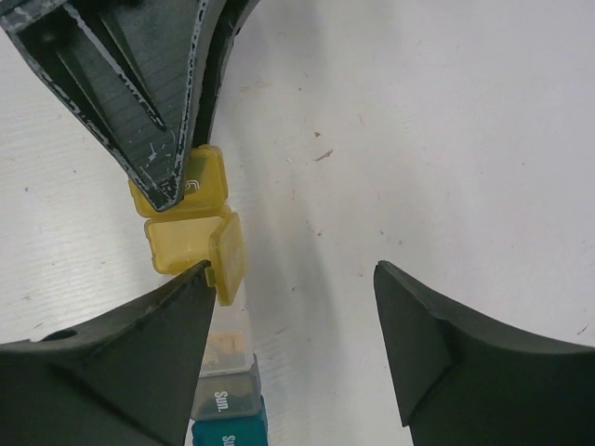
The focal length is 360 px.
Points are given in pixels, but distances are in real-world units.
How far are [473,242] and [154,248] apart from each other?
236 millimetres

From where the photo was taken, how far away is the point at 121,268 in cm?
22.8

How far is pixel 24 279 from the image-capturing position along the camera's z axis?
0.22 metres

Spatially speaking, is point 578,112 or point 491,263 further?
point 578,112

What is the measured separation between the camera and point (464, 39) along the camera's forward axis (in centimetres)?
29.5

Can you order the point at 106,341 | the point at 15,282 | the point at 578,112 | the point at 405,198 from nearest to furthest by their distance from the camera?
the point at 106,341
the point at 15,282
the point at 405,198
the point at 578,112

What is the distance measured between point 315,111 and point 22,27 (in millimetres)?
179

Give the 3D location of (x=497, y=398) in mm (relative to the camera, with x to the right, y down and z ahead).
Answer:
(34, 29, 61)

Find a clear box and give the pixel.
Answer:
(230,348)

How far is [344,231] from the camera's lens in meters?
0.26

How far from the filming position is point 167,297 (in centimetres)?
10.1

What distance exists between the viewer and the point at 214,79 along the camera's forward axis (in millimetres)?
165

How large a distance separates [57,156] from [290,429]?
0.768 feet

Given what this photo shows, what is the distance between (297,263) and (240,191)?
0.207ft

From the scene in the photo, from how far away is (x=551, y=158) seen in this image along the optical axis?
0.31 meters

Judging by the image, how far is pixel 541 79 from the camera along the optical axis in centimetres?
30.9

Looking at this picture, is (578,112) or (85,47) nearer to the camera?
(85,47)

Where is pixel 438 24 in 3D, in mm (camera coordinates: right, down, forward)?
(113, -163, 290)
